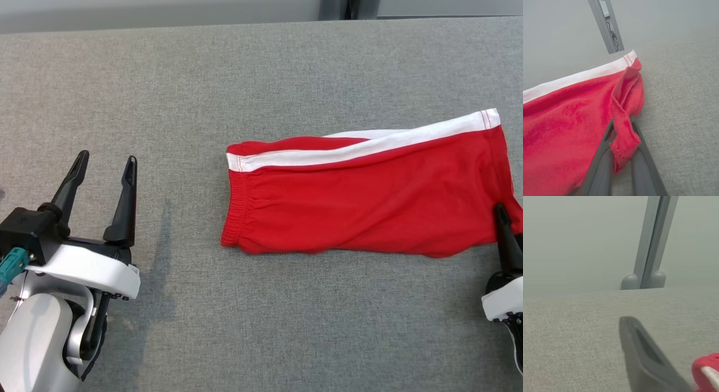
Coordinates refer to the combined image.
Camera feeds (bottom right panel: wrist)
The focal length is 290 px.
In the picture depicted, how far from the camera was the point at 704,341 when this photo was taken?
0.311m

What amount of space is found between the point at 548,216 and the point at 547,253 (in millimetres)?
79

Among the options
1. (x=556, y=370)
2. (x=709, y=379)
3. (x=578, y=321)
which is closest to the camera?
(x=709, y=379)

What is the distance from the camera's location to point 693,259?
78.0cm

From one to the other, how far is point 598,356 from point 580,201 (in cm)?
40.9

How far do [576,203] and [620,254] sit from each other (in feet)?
0.529

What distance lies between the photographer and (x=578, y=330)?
0.299 m

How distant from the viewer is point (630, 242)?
26.94 inches

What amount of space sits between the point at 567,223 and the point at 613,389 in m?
0.441

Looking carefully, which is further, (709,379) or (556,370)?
(556,370)

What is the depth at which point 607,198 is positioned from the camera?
2.000ft

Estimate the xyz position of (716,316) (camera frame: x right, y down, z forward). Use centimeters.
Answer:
(10.9, 2.6, 36.3)

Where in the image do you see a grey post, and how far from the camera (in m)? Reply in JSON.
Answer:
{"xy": [663, 197], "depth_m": 0.665}

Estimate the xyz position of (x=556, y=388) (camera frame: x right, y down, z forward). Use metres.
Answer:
(-0.050, 0.075, 0.224)

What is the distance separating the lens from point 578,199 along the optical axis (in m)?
0.584

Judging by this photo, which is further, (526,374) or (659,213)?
(659,213)

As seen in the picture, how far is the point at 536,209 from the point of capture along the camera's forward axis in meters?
0.561

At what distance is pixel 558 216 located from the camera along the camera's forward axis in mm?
585
